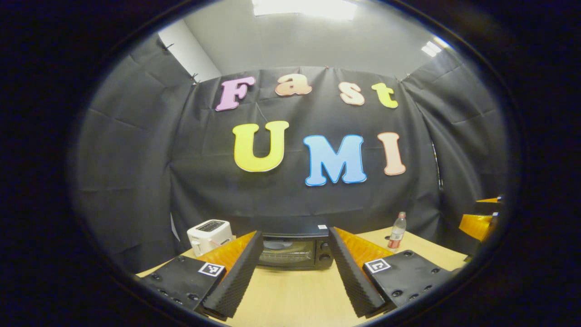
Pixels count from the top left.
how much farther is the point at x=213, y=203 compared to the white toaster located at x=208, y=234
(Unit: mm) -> roughly 366 millimetres
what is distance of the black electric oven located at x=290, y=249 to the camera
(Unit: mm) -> roughly 430 millimetres
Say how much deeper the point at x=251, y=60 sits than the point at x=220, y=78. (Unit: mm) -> roughly 637 millimetres
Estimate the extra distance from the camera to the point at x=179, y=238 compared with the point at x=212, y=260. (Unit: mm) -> roughly 645 millimetres
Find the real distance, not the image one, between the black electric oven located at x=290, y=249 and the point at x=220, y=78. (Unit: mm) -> roughly 1540 millimetres
